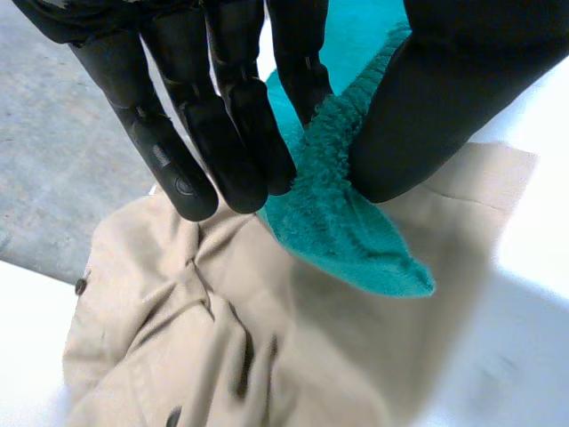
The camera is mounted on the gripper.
distance the spot at (172, 367) to the spot at (422, 303) (mm): 169
the spot at (351, 383) camera range (mm): 148
estimated 3D distance, the spot at (418, 213) to the spot at (208, 267) (mm): 186
